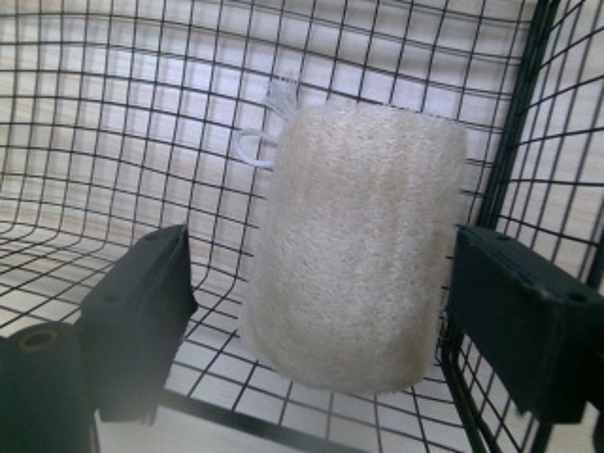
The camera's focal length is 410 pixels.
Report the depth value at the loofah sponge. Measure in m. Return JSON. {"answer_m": 0.110}
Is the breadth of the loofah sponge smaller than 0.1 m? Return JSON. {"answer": true}
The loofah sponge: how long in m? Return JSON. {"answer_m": 0.078}
